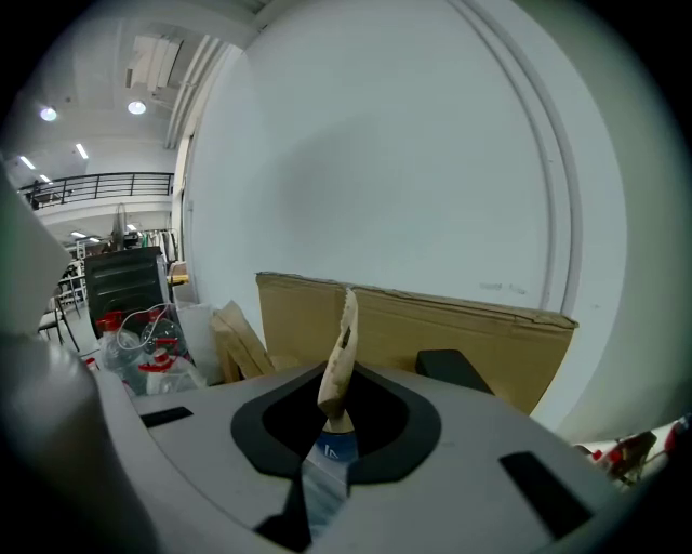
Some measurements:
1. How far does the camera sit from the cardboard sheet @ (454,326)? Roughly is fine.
About 17 cm.
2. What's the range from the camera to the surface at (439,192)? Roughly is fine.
About 18 cm.
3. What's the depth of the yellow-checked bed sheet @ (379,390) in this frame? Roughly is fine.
Can't see any yellow-checked bed sheet.
